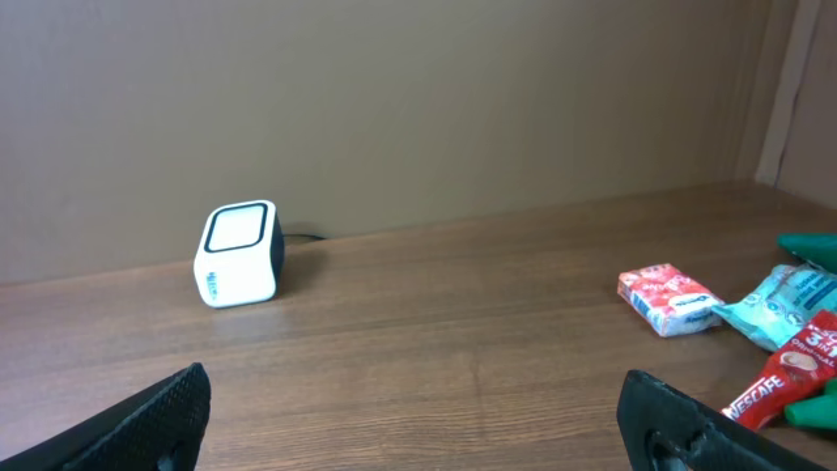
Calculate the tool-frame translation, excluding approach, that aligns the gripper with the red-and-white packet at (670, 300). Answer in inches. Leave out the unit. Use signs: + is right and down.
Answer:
(8.6, 5.2)
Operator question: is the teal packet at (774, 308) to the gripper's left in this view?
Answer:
nope
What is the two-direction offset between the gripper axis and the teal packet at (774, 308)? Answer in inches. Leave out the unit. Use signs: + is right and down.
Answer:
(10.6, 4.4)
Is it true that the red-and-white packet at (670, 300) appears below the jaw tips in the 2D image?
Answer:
nope
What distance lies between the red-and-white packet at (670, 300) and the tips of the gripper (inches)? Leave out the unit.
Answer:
13.8
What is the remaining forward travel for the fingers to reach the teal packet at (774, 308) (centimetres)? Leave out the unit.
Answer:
19.5
